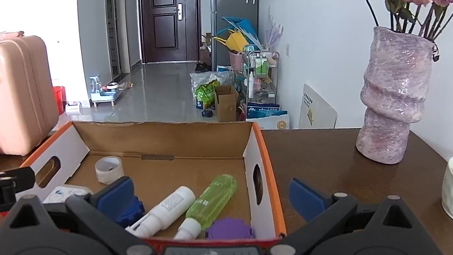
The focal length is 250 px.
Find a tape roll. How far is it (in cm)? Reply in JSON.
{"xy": [108, 169], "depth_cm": 36.0}
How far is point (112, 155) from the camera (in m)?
0.410
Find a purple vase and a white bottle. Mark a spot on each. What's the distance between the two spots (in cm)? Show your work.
Purple vase: pixel (392, 95), depth: about 31.8 cm
White bottle: pixel (167, 210), depth: about 26.7 cm
Difference in the image plane: about 37.4 cm
Depth difference = 31.8 - 26.7 = 5.1 cm
Total distance = sqrt(difference in the image plane^2 + depth difference^2) = sqrt(37.4^2 + 5.1^2) = 37.7 cm
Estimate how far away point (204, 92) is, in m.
2.420
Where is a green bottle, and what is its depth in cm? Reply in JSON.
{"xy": [213, 200], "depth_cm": 27.9}
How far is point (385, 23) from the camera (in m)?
0.586
